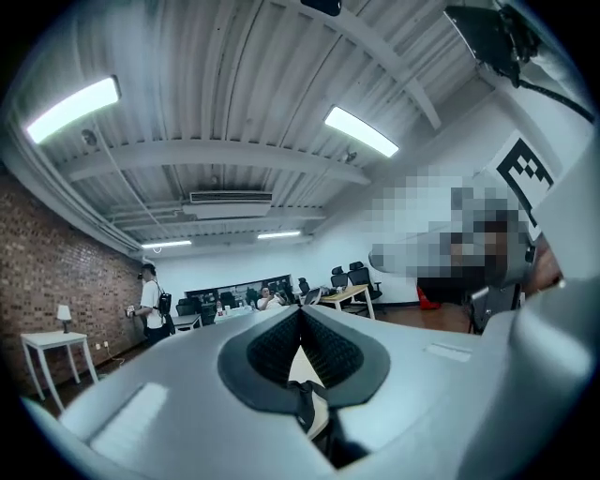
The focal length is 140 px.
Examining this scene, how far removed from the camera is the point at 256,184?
2.506 metres

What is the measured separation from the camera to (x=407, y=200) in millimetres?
2193

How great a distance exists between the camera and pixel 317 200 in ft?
12.019

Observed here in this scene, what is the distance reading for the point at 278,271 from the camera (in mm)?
4869

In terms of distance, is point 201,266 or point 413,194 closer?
point 413,194

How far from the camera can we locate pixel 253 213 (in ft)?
9.332

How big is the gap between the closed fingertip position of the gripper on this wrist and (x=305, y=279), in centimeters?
401.2

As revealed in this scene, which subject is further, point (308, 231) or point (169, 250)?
point (308, 231)

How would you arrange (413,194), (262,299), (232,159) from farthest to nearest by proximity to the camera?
(262,299), (413,194), (232,159)

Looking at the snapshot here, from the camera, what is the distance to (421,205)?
6.511 feet

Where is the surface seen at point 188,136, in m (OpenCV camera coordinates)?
(-1.348, -1.232, 1.240)

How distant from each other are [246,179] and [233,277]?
3214mm

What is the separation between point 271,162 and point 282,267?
12.603ft

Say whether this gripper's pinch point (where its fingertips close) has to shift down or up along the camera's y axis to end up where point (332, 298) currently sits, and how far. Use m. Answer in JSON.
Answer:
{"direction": "down", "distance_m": 0.920}

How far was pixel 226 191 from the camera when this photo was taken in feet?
7.028

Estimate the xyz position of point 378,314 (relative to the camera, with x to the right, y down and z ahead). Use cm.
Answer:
(165.4, 163.0, 252.9)

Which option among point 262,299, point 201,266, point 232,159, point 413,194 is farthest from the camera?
point 201,266

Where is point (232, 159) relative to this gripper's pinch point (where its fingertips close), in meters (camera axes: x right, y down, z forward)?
(-0.834, -1.003, 1.403)

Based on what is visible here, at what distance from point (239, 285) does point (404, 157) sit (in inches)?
211.11

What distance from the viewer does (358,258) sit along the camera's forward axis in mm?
3371

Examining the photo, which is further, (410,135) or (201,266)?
(201,266)

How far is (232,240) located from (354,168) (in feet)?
12.591

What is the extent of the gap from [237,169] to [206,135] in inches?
29.52

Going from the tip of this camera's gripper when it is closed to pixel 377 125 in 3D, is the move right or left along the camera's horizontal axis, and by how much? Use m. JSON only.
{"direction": "right", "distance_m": 1.174}

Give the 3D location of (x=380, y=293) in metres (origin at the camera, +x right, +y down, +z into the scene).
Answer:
(1.651, 1.166, 2.554)

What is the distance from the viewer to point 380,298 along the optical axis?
2901mm

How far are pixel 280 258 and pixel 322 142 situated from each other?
3947 millimetres
